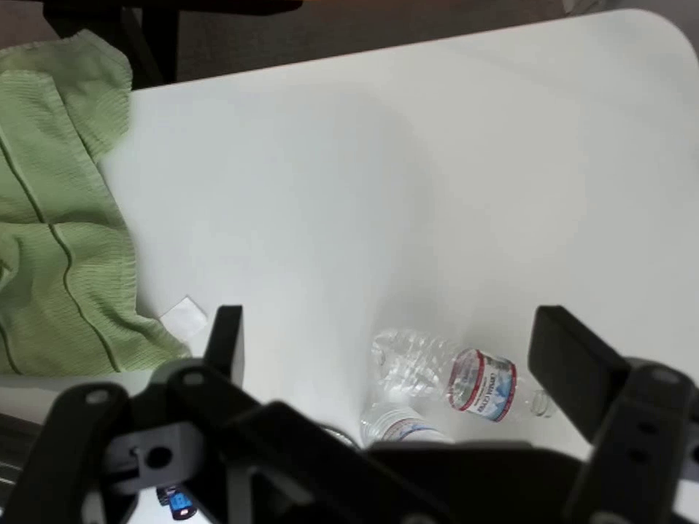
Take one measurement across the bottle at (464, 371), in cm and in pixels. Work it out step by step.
Actual size ≈ 6.3 cm
Endpoints: (456, 409), (470, 349)
Size in the image = √((470 − 456)² + (409 − 349)²) = 62 px
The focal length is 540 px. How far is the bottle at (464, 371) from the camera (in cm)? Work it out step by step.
Distance from the camera = focal length × actual size / size in the image = 540 × 6.3 / 62 = 54.9 cm
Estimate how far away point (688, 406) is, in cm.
10.5
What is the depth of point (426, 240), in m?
0.59
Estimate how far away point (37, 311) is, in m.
0.53
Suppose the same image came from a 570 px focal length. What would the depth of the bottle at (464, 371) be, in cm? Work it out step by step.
Distance from the camera = focal length × actual size / size in the image = 570 × 6.3 / 62 = 57.9 cm
